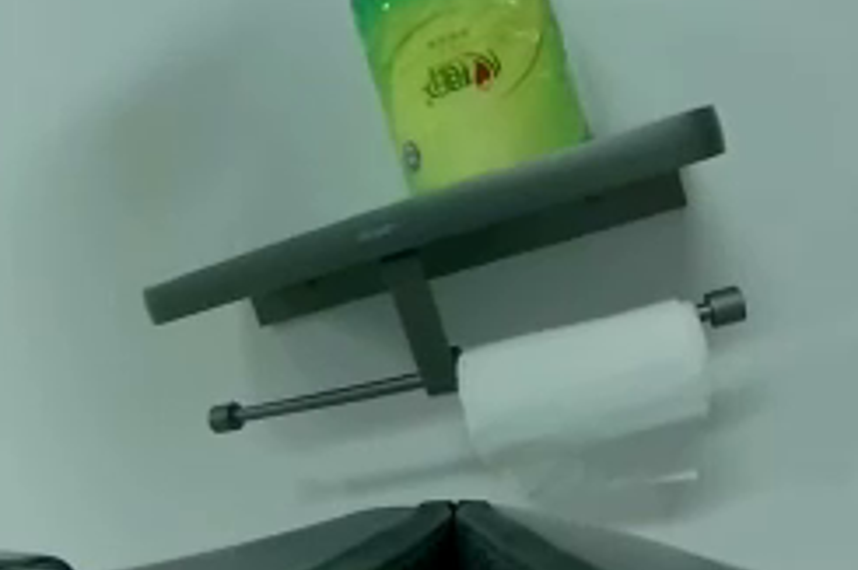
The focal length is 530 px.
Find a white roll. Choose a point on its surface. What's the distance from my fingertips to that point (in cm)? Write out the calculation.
Where the fingertips would meet: pixel (424, 475), depth ≈ 10.7 cm
White roll: pixel (604, 400), depth ≈ 21.3 cm
Ahead = object depth - fingertip depth = 21.3 - 10.7 = 10.6 cm
Right of the fingertips ≈ 6.9 cm
Down from the fingertips ≈ 2.0 cm
Distance = sqrt(ahead^2 + right^2 + down^2) = sqrt(10.6^2 + 6.9^2 + 2.0^2) = 12.8 cm
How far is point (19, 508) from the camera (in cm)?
46.3
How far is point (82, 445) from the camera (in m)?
0.413
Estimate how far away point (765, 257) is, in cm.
27.6
